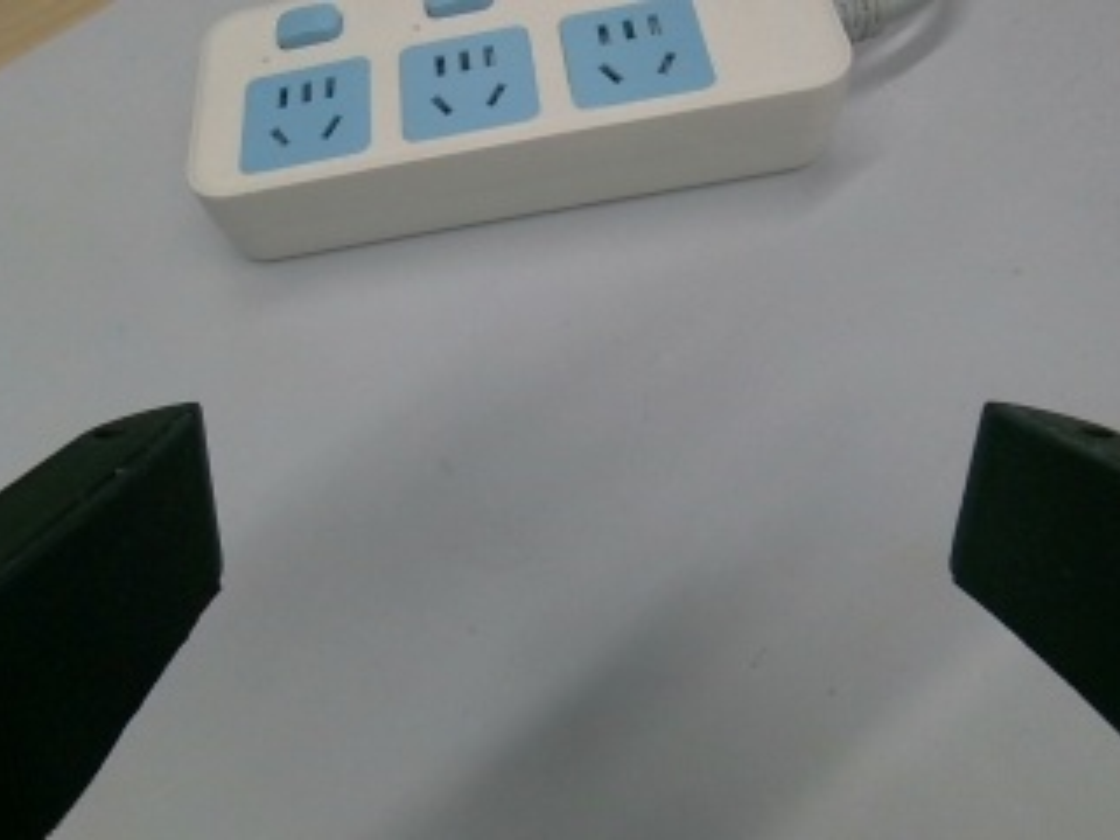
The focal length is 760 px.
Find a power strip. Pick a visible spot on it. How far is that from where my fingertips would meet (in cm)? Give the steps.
Where the fingertips would meet: pixel (596, 434), depth ≈ 11.2 cm
Power strip: pixel (400, 117), depth ≈ 18.9 cm
Ahead = object depth - fingertip depth = 18.9 - 11.2 = 7.7 cm
Right of the fingertips ≈ -4.2 cm
Down from the fingertips ≈ -7.8 cm
Straight-line distance = √(ahead² + right² + down²) = √(7.7² + (-4.2)² + (-7.8)²) = 11.7 cm
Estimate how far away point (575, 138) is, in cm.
18.2
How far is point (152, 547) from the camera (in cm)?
7.7
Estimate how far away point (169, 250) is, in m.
0.220
